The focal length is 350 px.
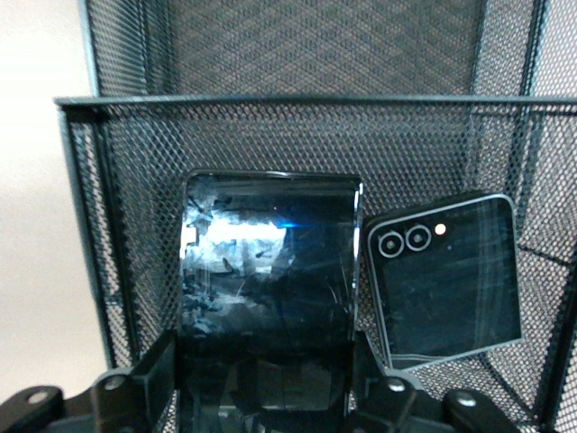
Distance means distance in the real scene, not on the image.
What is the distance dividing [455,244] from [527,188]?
10.2cm

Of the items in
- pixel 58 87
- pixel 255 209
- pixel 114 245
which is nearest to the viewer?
pixel 255 209

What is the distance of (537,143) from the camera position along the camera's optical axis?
0.705 feet

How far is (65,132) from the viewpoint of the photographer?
5.04 inches

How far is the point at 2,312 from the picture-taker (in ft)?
0.976

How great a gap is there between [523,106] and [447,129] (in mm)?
159

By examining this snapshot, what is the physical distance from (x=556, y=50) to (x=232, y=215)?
0.244 m

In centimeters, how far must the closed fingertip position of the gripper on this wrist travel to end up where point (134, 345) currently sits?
6.9

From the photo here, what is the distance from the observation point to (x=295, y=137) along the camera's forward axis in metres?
0.279

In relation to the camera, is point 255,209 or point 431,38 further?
point 431,38

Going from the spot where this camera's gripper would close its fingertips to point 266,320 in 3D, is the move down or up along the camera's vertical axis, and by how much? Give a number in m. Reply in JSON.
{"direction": "up", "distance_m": 0.019}

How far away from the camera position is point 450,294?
17.0 cm

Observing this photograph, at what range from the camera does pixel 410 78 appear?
27.6 cm

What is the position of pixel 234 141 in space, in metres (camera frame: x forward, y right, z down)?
(0.275, -0.044, -0.060)

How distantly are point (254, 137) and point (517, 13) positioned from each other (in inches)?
7.90

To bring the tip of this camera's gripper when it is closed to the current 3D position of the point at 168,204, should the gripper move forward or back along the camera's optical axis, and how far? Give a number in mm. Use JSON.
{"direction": "forward", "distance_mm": 62}

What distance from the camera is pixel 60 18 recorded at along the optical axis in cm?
24.6

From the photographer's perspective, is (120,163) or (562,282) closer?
(120,163)

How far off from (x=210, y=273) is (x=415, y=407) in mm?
85

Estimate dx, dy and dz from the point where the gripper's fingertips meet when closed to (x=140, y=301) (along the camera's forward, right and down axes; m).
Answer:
(0.020, -0.069, -0.015)

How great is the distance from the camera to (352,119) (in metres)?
0.279

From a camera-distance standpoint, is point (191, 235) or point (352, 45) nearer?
point (191, 235)

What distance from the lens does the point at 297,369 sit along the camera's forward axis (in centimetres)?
13.9

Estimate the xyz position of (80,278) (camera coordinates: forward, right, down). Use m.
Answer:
(0.296, -0.180, 0.052)

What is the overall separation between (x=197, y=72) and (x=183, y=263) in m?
0.177

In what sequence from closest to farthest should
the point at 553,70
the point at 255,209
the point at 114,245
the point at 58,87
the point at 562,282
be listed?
1. the point at 255,209
2. the point at 114,245
3. the point at 562,282
4. the point at 553,70
5. the point at 58,87

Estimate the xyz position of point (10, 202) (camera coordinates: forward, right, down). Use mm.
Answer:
(275, -223, -12)
